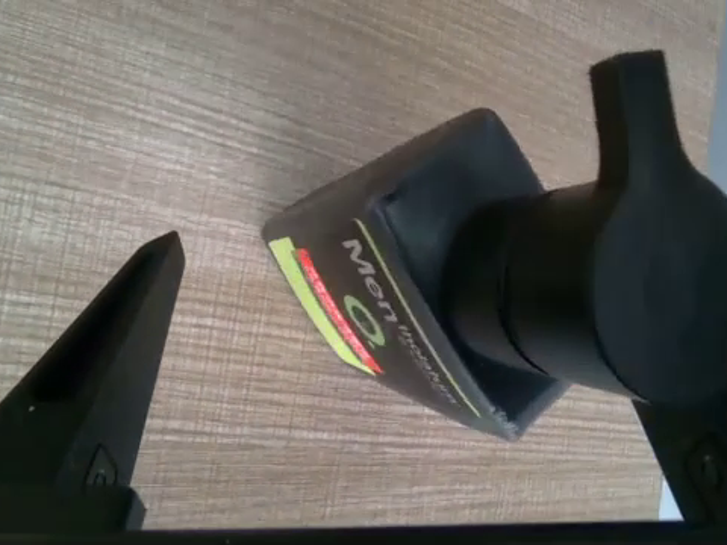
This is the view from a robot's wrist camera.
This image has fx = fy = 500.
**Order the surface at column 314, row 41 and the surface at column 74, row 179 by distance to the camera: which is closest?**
surface at column 74, row 179

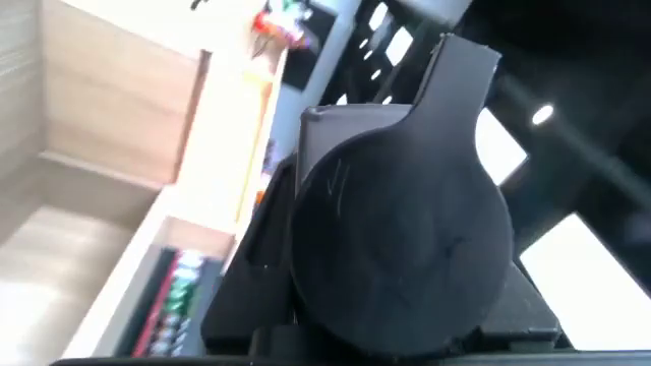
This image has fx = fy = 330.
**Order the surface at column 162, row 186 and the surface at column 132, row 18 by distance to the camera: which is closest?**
surface at column 132, row 18

